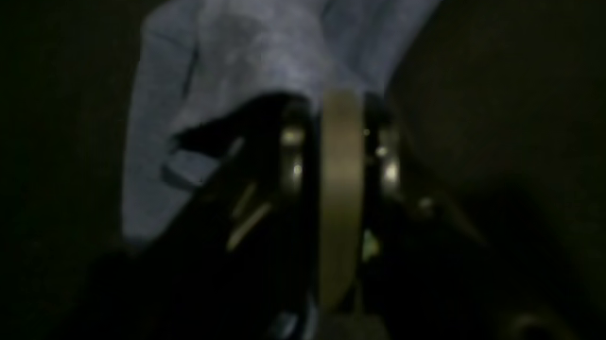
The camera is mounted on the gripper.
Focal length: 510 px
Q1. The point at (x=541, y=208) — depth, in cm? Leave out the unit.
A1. 25.6

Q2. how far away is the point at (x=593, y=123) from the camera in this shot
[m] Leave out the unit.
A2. 0.271

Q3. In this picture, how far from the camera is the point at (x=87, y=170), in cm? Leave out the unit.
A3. 27.1

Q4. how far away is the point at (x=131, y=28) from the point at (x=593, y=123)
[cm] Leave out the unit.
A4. 26.4

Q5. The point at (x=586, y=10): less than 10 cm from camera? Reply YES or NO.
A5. NO

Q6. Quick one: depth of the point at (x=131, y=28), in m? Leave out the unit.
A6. 0.300

